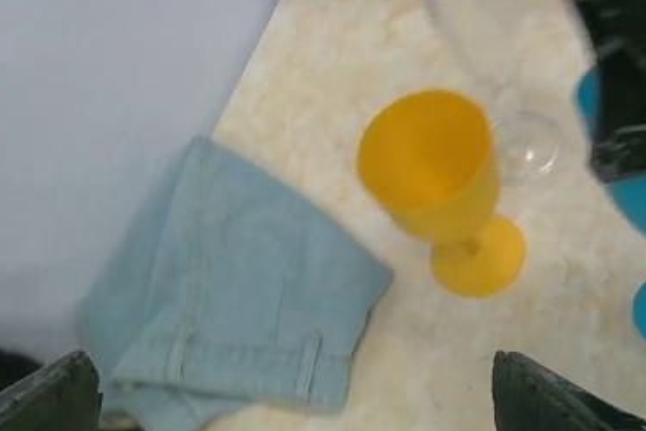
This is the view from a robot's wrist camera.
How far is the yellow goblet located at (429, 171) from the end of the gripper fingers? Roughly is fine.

Around 35 centimetres, I'd say.

